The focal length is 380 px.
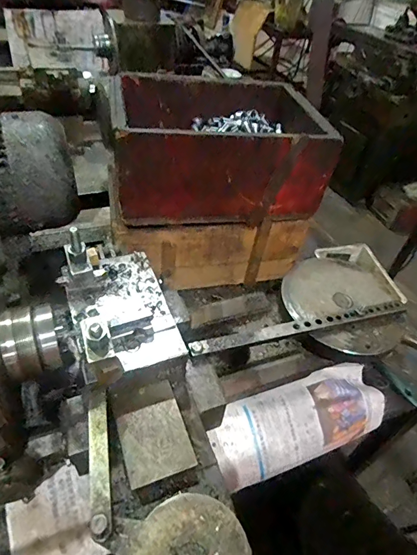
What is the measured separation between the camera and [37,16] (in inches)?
88.61

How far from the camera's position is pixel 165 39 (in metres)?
1.128

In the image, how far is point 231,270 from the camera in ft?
2.462

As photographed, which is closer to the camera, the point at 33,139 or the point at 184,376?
the point at 184,376

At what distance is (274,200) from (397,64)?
1868mm

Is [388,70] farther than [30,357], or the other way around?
[388,70]

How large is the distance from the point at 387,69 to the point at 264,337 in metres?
2.120

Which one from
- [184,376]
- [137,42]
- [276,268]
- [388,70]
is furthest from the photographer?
[388,70]

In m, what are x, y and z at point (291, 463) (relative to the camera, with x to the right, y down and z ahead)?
(0.120, 0.271, 0.553)

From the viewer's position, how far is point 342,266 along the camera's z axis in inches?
25.44

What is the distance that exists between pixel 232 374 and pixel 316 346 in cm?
14.1

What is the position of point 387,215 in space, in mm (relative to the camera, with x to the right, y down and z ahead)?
(1120, -385, 2379)

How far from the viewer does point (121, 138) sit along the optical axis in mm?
516

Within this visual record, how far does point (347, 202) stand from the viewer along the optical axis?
2.524 meters

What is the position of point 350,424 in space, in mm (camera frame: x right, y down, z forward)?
(219, 227, 587)

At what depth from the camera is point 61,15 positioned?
2.322 m

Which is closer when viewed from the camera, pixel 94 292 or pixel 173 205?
pixel 94 292

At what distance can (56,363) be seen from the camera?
37.6 cm

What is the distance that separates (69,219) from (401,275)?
1783 mm

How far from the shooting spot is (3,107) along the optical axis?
1063 millimetres

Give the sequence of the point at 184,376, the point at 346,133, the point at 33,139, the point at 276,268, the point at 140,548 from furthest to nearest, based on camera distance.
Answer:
the point at 346,133 → the point at 276,268 → the point at 33,139 → the point at 184,376 → the point at 140,548

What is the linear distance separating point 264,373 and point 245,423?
9.5 centimetres

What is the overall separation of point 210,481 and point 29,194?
47.4 cm
